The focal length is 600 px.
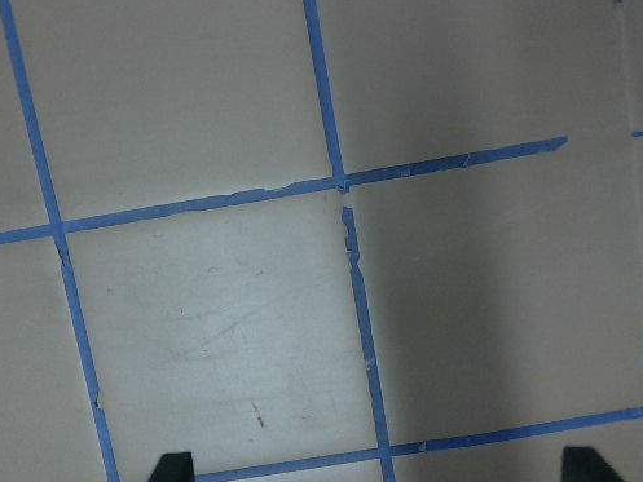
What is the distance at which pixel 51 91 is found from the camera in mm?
490

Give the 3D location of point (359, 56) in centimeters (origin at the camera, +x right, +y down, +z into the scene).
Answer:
(3.0, -14.8, 48.1)

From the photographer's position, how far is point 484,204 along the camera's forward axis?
1.621ft

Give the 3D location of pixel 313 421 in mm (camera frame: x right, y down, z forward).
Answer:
(-7, 158, 522)

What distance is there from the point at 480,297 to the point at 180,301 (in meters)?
0.254

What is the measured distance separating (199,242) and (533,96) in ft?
0.976

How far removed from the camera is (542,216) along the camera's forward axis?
1.621 ft

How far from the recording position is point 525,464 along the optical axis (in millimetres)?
522

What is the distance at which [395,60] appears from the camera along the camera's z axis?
0.481 m

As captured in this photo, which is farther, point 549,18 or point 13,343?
point 13,343

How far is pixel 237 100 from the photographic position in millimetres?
488

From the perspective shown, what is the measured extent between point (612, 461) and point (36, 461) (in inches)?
19.98

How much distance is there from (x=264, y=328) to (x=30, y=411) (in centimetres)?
22.0

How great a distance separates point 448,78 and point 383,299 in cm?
18.8

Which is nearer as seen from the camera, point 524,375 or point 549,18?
point 549,18

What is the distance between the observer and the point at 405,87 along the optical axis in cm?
48.4

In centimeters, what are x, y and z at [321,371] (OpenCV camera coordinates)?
(0.0, 11.3, 51.6)

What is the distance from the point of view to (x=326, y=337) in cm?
51.2

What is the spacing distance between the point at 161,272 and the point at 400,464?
0.876 feet

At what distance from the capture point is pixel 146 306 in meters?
0.512

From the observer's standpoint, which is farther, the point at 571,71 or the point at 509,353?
the point at 509,353
